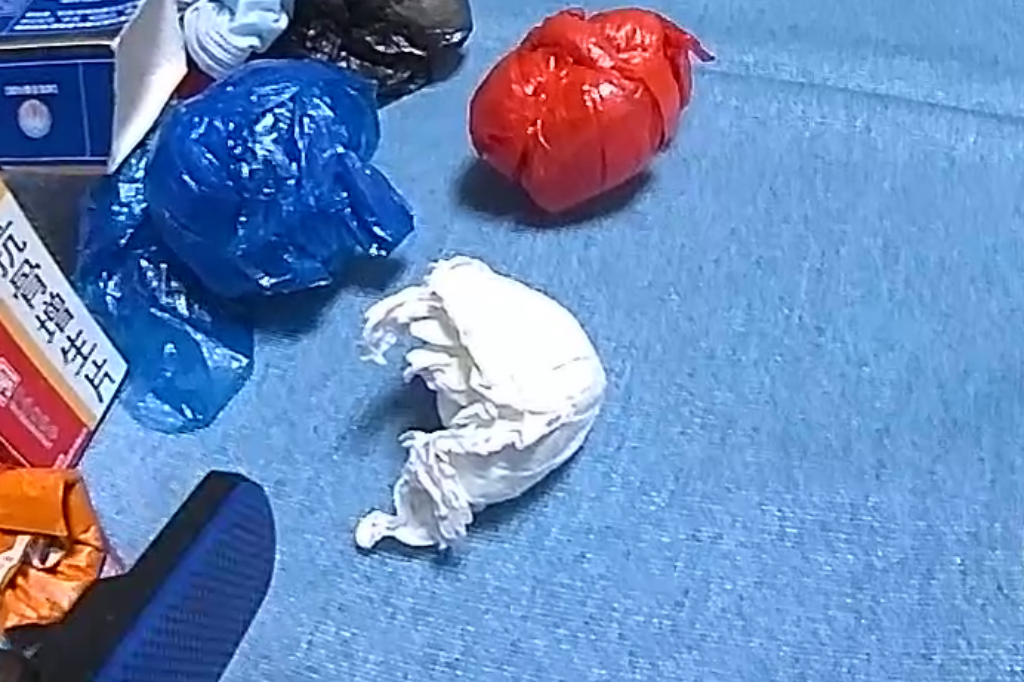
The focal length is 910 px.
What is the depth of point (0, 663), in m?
0.060
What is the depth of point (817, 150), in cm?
30.1
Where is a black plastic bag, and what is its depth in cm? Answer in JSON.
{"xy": [386, 0], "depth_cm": 32.0}
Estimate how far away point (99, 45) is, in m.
0.216
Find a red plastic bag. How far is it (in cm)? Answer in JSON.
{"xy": [586, 104], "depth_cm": 26.0}
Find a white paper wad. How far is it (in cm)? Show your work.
Location: (497, 377)
Edge pixels: (478, 513), (488, 265)
Size in pixels = √((488 - 478)² + (513 - 265)²) = 248 px
Physical size ≈ 5.6 cm
Depth = focal length · physical size / size in pixels = 910 · 5.6 / 248 = 20.5 cm
